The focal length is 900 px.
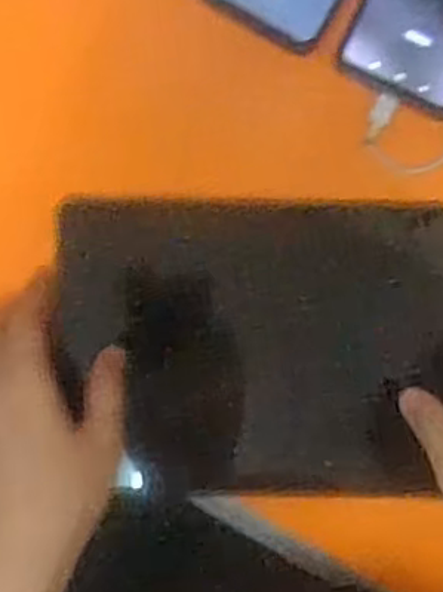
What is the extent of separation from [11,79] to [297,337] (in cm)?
22.8

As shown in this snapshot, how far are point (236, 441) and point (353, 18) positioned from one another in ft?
0.838

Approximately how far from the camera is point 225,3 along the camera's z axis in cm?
51.1

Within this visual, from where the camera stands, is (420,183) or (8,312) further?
(420,183)

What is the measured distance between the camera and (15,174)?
0.518 metres

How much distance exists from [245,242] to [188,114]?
8.2cm

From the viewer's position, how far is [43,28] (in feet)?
1.671

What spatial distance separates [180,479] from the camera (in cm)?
52.5

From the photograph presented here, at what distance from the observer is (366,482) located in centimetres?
53.4

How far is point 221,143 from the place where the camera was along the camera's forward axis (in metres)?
0.526

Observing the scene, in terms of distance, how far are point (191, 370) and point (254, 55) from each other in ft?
0.616

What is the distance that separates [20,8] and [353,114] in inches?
8.08

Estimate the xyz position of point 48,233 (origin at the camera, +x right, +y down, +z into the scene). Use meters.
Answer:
(-0.102, -0.037, 0.521)

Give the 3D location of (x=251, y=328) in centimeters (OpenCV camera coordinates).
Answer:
(1.7, 1.9, 53.7)

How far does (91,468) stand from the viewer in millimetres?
442

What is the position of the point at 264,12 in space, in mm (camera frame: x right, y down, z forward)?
(25, -164, 513)

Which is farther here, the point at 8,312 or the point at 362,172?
the point at 362,172

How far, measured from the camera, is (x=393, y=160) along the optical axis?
0.529 metres

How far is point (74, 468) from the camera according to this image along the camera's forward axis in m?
0.435

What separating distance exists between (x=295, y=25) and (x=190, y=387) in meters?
0.220

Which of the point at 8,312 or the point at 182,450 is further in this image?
the point at 182,450
